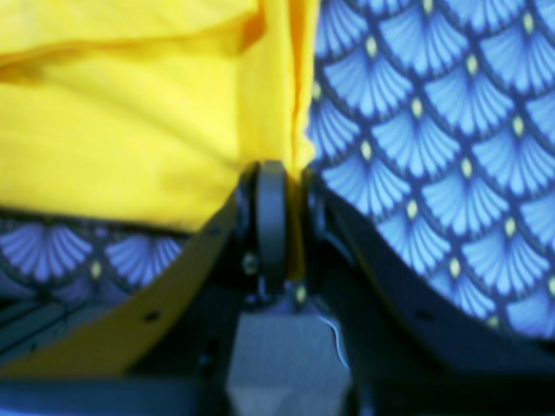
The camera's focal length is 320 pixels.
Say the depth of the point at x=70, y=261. Roughly 12.4 cm.
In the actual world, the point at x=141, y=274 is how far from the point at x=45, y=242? Looks like 3.9 cm.
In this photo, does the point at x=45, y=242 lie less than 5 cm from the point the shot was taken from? Nope
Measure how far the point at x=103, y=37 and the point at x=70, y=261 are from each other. Roughly 8.3 cm.
